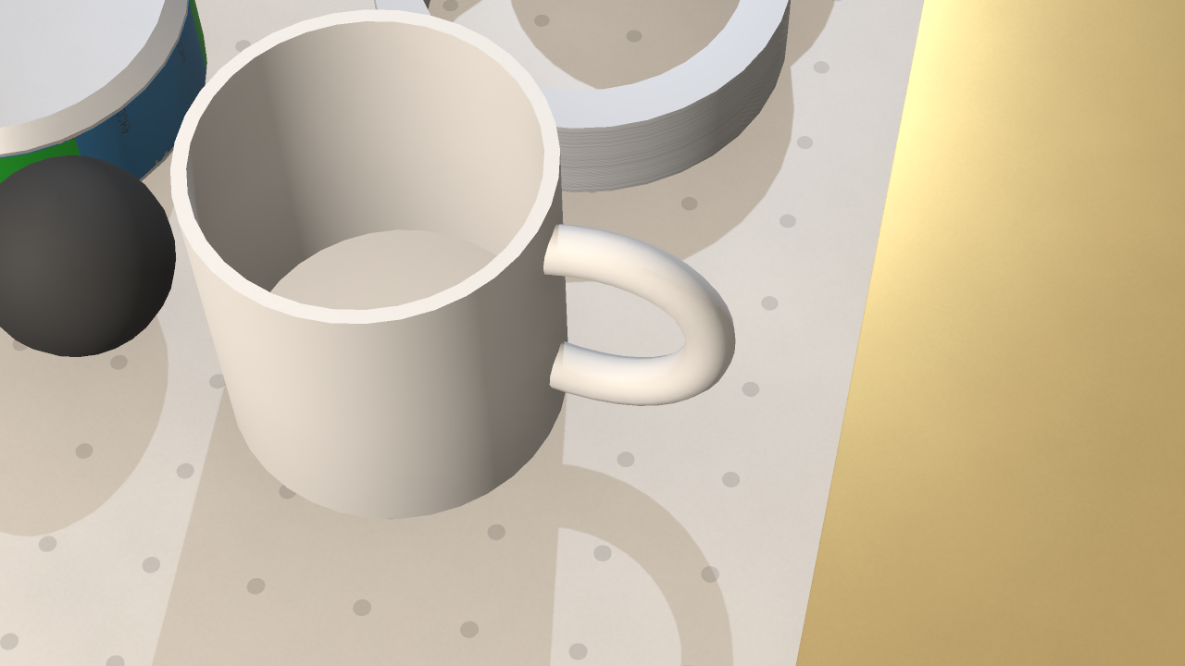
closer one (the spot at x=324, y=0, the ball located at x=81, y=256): The ball located at x=81, y=256.
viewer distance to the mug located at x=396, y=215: 19.8in.
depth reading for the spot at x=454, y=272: 19.7in.
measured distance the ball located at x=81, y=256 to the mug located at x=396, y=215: 2.9in.
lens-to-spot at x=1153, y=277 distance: 19.8in.
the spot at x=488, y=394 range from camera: 17.5in.
